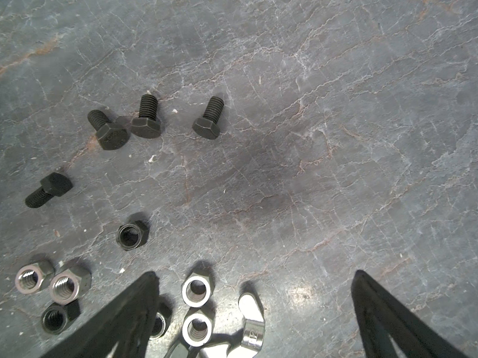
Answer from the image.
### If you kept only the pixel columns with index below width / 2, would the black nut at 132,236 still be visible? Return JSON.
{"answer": "yes"}

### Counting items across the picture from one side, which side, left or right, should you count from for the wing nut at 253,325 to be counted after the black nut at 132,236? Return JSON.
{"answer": "left"}

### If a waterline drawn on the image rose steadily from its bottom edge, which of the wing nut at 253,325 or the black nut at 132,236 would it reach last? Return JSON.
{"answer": "the black nut"}

